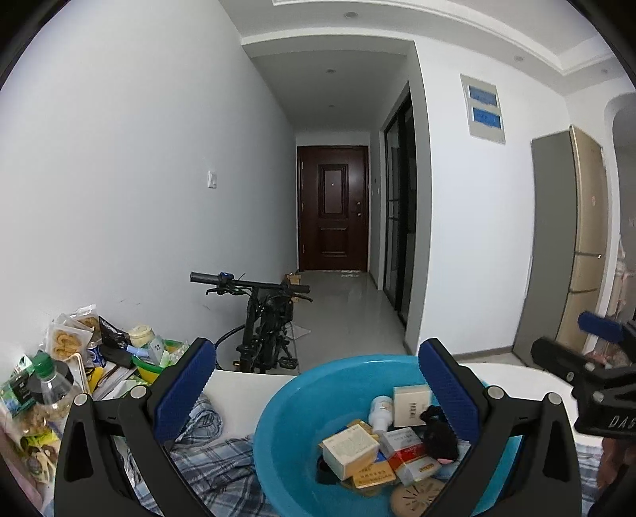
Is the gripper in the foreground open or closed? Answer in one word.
Open
Distance of the blue plastic basin at (278, 402) from the lens, in centimeters? Leave out the unit.
29.5
If I'm looking through this camera, how far away is pixel (436, 385), in centimeters? Leave out the unit.
8.8
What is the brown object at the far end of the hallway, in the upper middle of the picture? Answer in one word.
Door
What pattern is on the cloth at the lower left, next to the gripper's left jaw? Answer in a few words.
Plaid, with crossing lines
